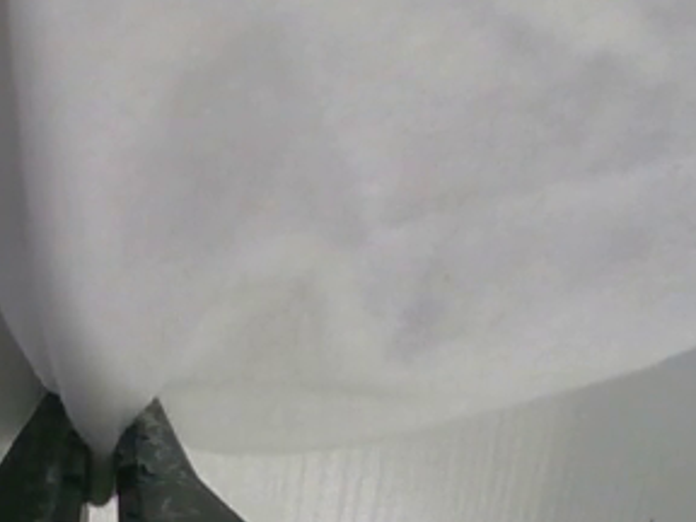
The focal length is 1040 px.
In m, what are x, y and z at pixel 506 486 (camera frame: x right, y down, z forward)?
(0.032, 0.048, 0.236)

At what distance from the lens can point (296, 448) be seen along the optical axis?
0.601 feet

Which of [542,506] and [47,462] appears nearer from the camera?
[47,462]

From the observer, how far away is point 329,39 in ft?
0.493

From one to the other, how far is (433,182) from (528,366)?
2.21 inches

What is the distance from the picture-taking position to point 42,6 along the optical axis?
0.388 feet

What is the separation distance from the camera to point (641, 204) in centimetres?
21.7

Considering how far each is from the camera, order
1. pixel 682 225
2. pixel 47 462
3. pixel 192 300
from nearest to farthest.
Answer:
pixel 47 462 → pixel 192 300 → pixel 682 225

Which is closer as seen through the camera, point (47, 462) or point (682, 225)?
point (47, 462)

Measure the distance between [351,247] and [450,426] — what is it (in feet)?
0.191

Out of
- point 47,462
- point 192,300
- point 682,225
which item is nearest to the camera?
point 47,462

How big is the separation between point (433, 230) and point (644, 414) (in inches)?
4.21

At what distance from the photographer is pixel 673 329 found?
0.244 m

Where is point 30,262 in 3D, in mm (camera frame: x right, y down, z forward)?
(-42, 0, 131)

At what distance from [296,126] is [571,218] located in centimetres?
7.1

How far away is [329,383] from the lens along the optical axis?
179 mm

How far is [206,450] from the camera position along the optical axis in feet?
0.555

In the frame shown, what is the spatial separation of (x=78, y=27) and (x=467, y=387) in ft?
0.366

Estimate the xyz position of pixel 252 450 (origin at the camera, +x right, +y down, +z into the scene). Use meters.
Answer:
(-0.017, 0.032, 0.176)

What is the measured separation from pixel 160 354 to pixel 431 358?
0.059 m

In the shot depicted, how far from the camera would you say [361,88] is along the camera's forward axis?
158 mm

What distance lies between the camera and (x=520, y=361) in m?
0.214
